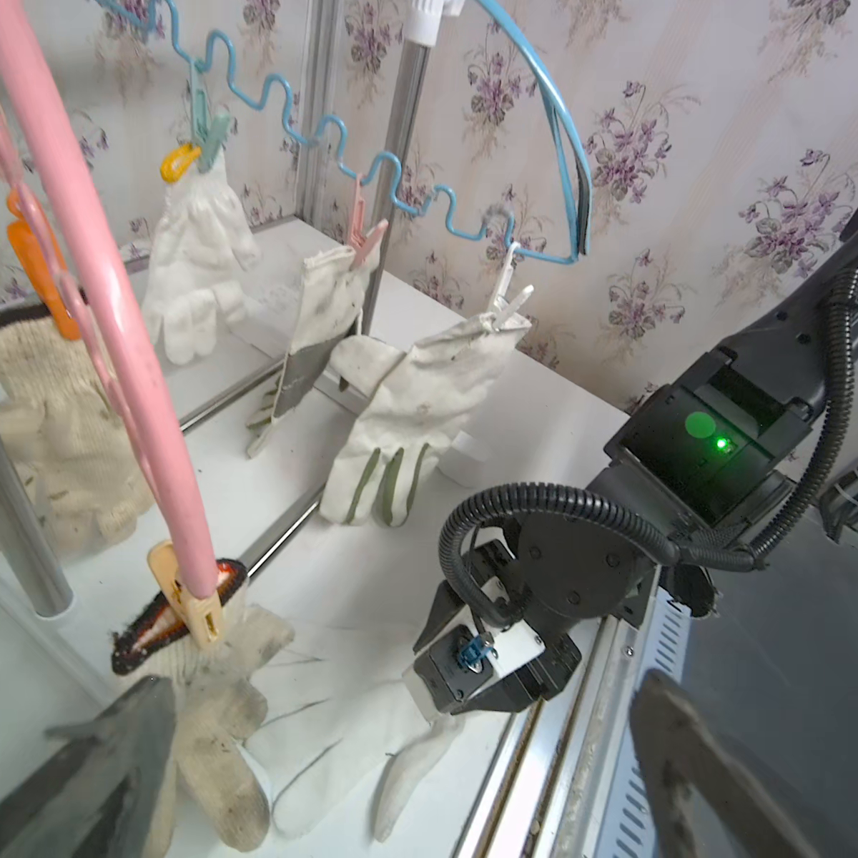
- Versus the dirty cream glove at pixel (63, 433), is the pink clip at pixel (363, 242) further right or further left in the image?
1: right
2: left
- 1
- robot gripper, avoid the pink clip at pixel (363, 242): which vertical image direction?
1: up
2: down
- 2
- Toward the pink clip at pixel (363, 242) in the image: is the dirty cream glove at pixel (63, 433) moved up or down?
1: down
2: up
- 2
